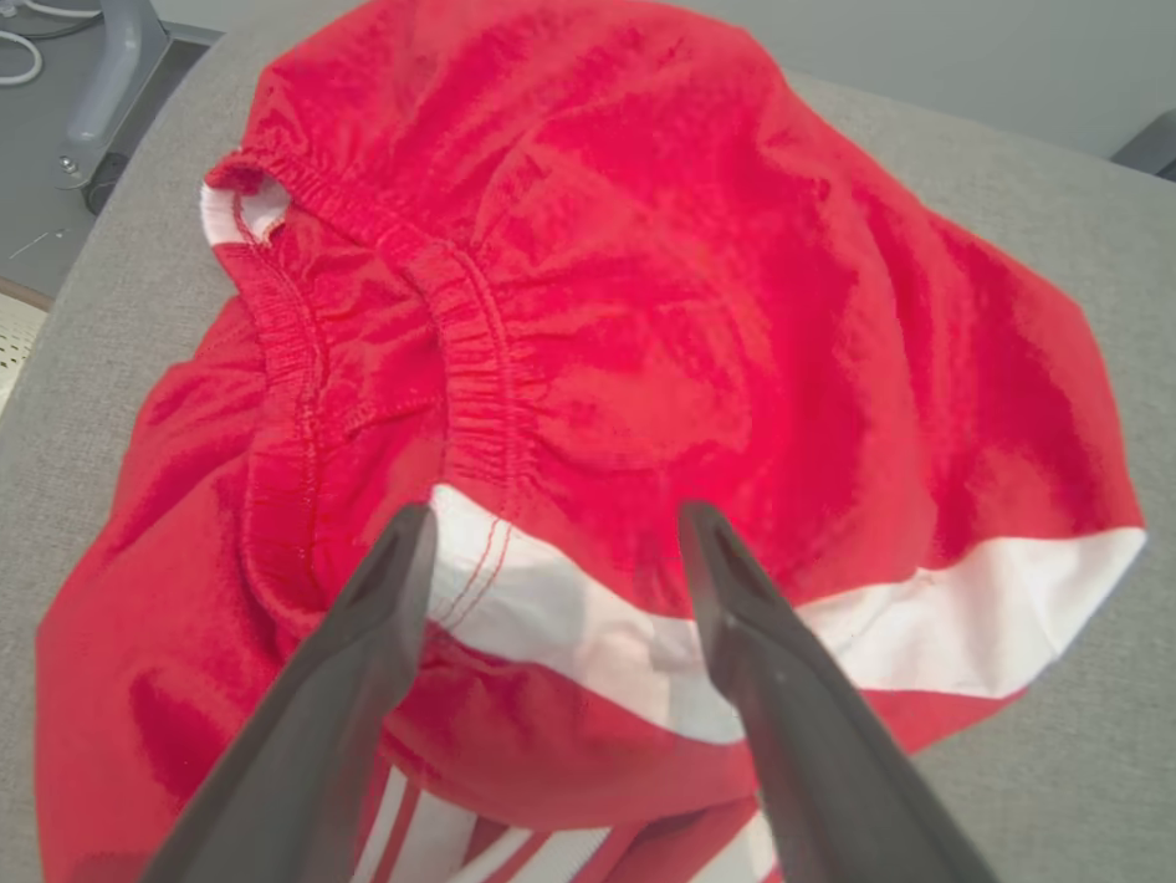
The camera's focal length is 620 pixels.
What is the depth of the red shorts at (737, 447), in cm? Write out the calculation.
Physical span ~ 26.3 cm
Edges: (129, 447), (1124, 447)
Span in pixels = 1124 - 129 = 995 px
Depth = focal length * physical span / span in pixels = 620 * 26.3 / 995 = 16.4 cm
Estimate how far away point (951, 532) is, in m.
0.16
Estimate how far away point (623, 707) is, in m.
0.13
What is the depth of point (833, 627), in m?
0.14
